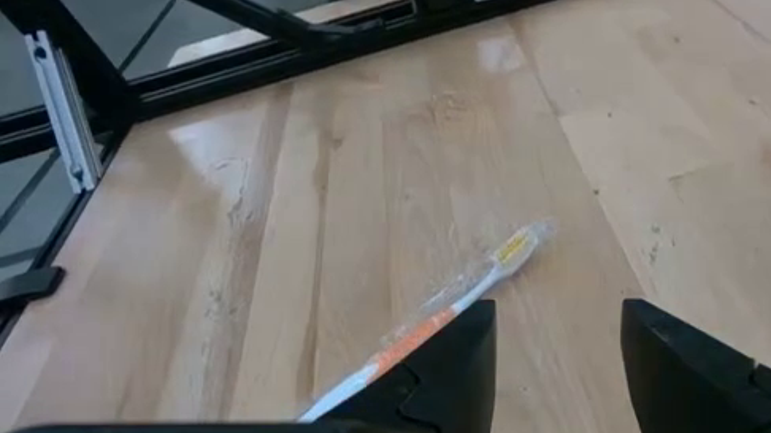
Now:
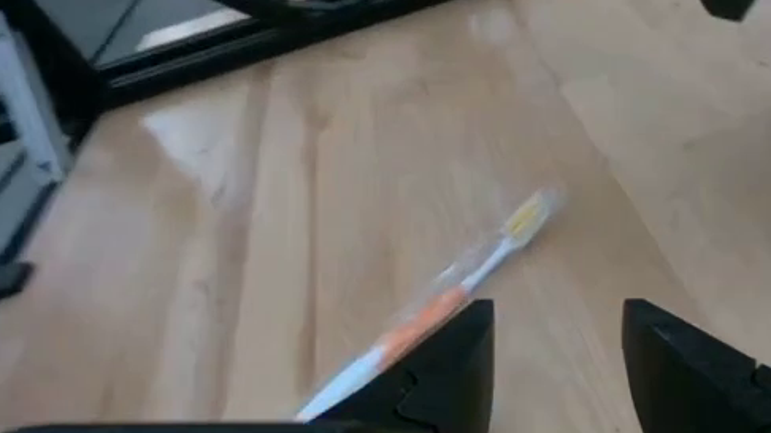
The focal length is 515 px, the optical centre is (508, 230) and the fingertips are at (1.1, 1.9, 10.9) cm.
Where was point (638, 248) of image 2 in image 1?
[619, 280]
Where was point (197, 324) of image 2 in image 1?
[210, 331]
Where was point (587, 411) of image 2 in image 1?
out of view
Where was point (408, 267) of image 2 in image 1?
[405, 288]
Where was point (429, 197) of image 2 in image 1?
[428, 221]
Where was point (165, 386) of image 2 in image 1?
[177, 389]
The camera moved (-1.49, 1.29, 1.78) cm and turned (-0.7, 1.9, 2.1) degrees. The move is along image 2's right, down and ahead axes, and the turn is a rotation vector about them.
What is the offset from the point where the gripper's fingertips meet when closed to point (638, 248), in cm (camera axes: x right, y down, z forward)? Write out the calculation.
In image 1: (619, 280)
Lens distortion: small
Corrected for the turn = (619, 280) rotated by (0.7, -1.9, -2.1) degrees = (603, 270)
Shift in x = 603 - 638 = -35 px
Pixels from centre = 603 - 508 = 95 px
Depth = (focal length × move right - pixels from centre × move ahead) / shift = (515 × (-1.49) - 95 × 1.78) / (-35) = (-767.35 - 169.1) / (-35) = -936.45 / (-35) = 26.8 cm
Right of the camera = (x - centre x) × depth / focal length = (638 - 508) × 26.8 / 515 = 6.8 cm
Down from the camera = (y - centre y) × depth / focal length = (248 - 230) × 26.8 / 515 = 0.9 cm
From the fingertips = (right, down, depth) - fingertips = (6.8, 0.9, 26.8) - (1.1, 1.9, 10.9) = (5.7, -1.0, 15.9) cm
Would closing now pinch that exact spot? no
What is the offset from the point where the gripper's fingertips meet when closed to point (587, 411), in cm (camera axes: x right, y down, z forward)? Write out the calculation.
In image 1: out of view, so can't triangulate
Estimated depth ≈ 21.8 cm
Right of the camera = (x - centre x) × depth / focal length = (587 - 508) × 21.8 / 515 = 3.3 cm
Down from the camera = (y - centre y) × depth / focal length = (411 - 230) × 21.8 / 515 = 7.7 cm
From the fingertips = (right, down, depth) - fingertips = (3.3, 7.7, 21.8) - (1.1, 1.9, 10.9) = (2.2, 5.8, 10.9) cm
Would closing now pinch that exact spot? no
